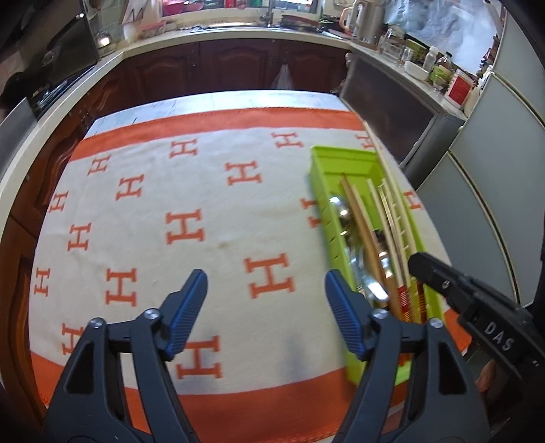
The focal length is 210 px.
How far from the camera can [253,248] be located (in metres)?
0.23

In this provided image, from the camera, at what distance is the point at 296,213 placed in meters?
0.26

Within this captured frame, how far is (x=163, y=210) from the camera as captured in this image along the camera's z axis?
9.72 inches

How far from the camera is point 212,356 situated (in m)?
0.16

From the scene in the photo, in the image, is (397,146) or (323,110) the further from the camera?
(397,146)

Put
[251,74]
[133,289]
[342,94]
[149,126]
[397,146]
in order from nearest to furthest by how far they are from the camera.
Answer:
[133,289] → [149,126] → [397,146] → [251,74] → [342,94]

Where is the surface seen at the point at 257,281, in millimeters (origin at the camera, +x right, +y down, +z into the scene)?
(-10, 71, 211)

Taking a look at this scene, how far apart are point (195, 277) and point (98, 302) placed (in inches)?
7.32

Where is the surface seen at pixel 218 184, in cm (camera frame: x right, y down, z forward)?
(-6.6, -3.9, 27.6)

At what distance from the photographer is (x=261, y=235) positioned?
0.24 m

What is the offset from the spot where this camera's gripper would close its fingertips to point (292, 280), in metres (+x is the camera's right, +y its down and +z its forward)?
(0.027, 0.036, 0.083)

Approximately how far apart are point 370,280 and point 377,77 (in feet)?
2.89

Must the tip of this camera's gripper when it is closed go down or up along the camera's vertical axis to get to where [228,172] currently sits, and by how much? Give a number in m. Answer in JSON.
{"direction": "up", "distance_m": 0.093}

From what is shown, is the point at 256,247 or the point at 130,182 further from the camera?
the point at 130,182

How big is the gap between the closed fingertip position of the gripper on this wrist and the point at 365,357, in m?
0.08

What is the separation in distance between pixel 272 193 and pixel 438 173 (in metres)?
0.62

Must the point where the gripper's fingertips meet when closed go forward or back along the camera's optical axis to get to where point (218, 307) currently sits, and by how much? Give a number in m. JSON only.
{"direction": "forward", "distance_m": 0.061}

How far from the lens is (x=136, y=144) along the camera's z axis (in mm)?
314

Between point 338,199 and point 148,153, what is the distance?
1.003ft

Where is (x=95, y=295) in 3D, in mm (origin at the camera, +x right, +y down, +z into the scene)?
(-206, 98, 173)

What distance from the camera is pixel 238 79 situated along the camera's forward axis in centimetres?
83.6

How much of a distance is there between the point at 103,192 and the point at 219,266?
0.23 m

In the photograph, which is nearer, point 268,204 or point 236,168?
point 268,204

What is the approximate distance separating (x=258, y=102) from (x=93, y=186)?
14.63 inches

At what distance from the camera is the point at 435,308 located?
0.523 feet

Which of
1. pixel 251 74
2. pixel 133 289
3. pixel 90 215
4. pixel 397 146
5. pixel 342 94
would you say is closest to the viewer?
pixel 133 289

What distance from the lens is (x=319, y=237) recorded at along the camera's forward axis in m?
0.25
